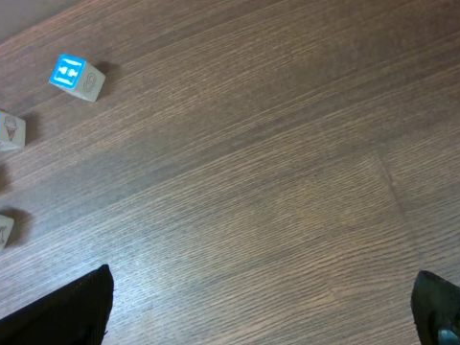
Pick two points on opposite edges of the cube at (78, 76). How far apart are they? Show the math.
Physical span ≈ 3.3 cm
Edge pixels: (71, 93), (85, 60)
Span in pixels = sqrt((85 - 71)^2 + (93 - 60)^2) = 36 px
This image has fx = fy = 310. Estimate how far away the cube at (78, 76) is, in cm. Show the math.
Distance = focal length * physical span / span in pixels = 310 * 3.3 / 36 = 28.4 cm
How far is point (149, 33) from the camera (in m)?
0.32
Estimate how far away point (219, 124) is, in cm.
28.8
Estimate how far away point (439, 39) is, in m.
0.27
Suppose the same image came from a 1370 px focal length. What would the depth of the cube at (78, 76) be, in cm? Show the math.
Distance = focal length * physical span / span in pixels = 1370 * 3.3 / 36 = 125.6 cm
